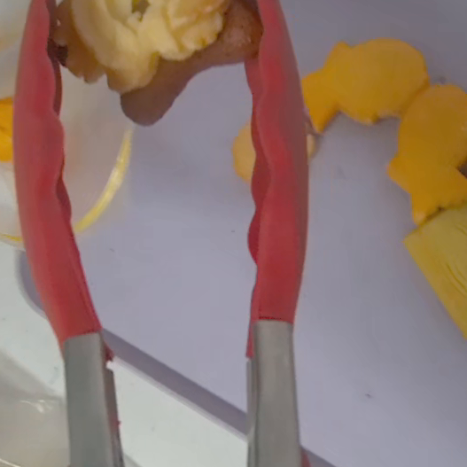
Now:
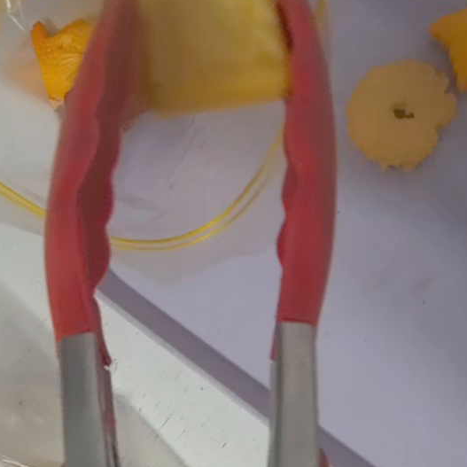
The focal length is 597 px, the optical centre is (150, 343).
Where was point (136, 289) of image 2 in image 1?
hidden
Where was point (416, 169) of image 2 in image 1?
hidden
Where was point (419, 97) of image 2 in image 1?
hidden
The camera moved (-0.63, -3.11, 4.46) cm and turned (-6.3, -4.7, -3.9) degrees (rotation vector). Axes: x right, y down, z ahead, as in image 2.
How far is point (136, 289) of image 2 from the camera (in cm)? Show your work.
Match in image 1: hidden, so can't triangulate
Depth ≈ 26.4 cm
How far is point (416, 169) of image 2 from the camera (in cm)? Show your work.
Match in image 1: hidden, so can't triangulate
Depth ≈ 23.3 cm
